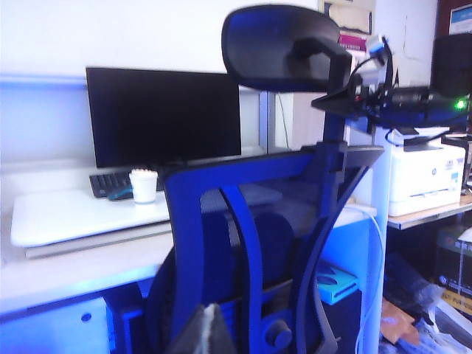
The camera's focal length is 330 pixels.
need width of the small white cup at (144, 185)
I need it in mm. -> 68 mm
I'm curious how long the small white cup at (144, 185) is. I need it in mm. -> 96 mm
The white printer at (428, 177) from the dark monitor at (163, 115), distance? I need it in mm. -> 1015 mm
